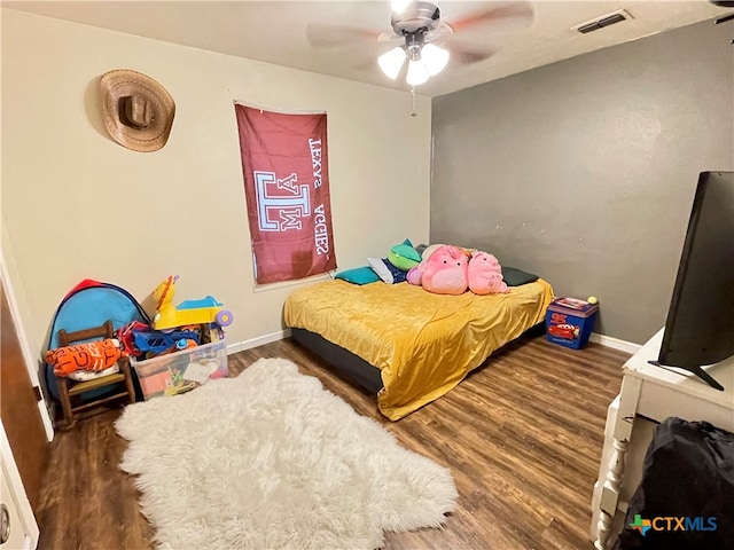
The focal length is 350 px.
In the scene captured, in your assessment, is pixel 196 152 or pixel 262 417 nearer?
pixel 262 417

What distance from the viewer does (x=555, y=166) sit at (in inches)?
122

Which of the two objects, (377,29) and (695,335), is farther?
(377,29)

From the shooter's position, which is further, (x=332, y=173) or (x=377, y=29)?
(x=332, y=173)

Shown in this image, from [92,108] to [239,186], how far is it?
0.99 metres

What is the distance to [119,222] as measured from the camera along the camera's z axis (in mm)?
2391

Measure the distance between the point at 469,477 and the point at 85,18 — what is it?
3.28 meters

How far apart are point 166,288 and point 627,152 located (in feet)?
11.5

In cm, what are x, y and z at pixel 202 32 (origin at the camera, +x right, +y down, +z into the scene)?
(-106, -156, 226)

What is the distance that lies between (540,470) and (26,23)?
364 cm

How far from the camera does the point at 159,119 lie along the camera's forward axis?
94.7 inches

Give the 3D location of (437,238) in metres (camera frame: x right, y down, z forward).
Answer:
(0.85, -0.43, 4.23)

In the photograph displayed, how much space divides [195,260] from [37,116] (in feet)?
3.98

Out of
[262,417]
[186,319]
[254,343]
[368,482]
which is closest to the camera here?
[368,482]

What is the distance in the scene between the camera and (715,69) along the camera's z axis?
2.28 m

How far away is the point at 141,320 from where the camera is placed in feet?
7.98

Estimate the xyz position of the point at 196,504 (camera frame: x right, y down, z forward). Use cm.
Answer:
(-73, 98, 150)

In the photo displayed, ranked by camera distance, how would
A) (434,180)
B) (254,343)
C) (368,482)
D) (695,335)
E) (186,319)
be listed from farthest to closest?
1. (434,180)
2. (254,343)
3. (186,319)
4. (368,482)
5. (695,335)

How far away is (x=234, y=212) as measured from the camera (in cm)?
285

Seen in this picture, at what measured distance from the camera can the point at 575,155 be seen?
2953 mm

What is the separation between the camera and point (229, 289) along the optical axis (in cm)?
292

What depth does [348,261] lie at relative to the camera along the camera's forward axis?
3.58 meters

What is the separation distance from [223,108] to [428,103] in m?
2.33
